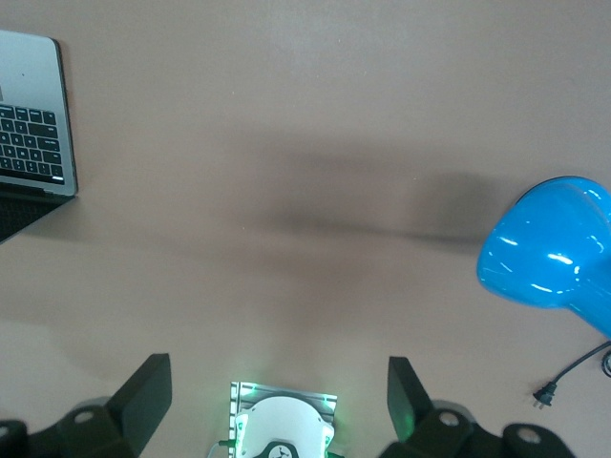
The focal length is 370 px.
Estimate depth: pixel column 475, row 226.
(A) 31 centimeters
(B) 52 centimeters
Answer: B
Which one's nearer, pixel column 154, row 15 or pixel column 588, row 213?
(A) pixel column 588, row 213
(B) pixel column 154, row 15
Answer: A
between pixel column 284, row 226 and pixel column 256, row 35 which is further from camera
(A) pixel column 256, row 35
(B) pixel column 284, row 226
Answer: B
